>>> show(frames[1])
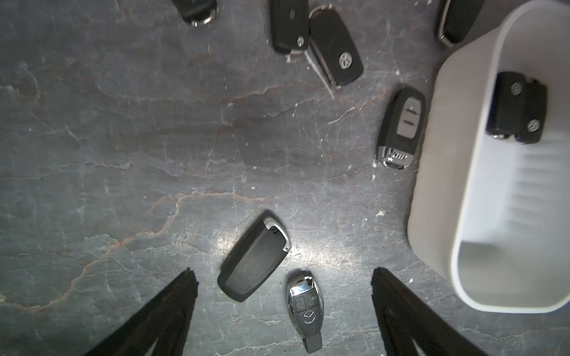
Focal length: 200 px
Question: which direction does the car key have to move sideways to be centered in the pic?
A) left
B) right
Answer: A)

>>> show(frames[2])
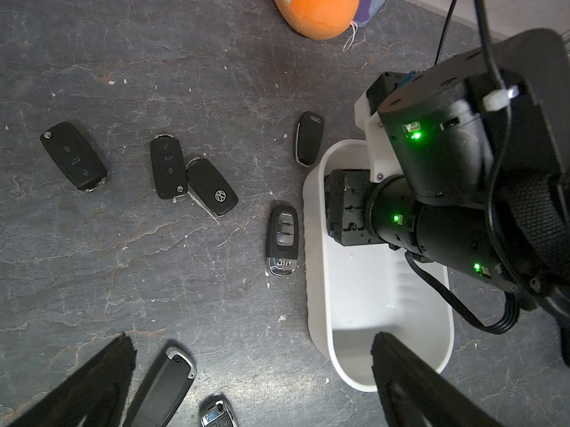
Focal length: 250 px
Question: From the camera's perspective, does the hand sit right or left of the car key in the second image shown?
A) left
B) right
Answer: B)

